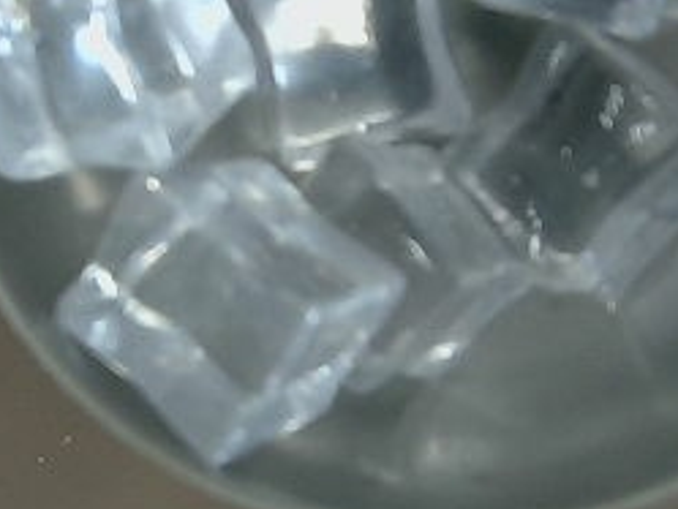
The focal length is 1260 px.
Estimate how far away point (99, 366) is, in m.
0.144
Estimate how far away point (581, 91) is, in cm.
15.5
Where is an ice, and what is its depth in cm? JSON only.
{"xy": [224, 300], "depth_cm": 14.4}
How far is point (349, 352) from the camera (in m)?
0.145
